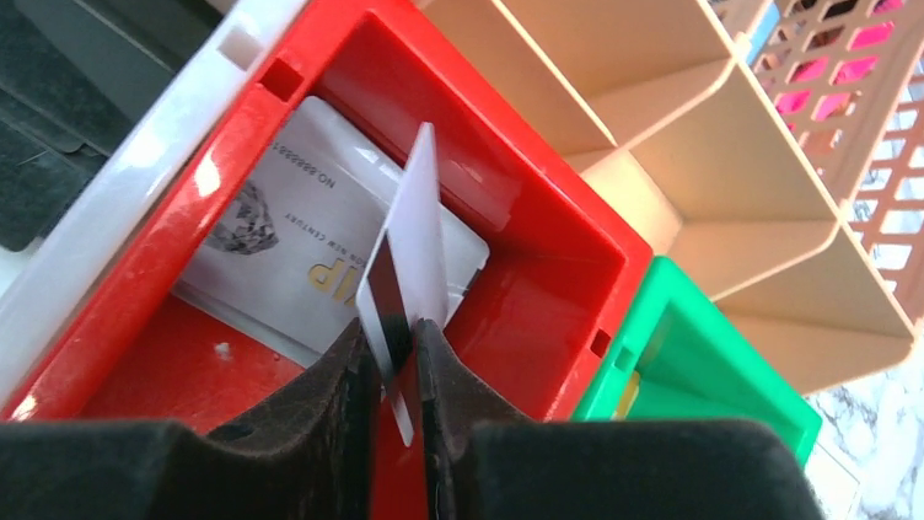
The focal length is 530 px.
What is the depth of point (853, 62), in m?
0.240
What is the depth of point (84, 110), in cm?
13.9
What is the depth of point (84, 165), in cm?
14.5
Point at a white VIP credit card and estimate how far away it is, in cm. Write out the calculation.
Position in the image: (273, 273)
Edge pixels: (244, 331), (372, 144)
Span in pixels = √((372 - 244)² + (331 - 144)²) = 227 px
Real span ≈ 7.6 cm
Depth = focal length × real span / span in pixels = 530 × 7.6 / 227 = 17.7 cm
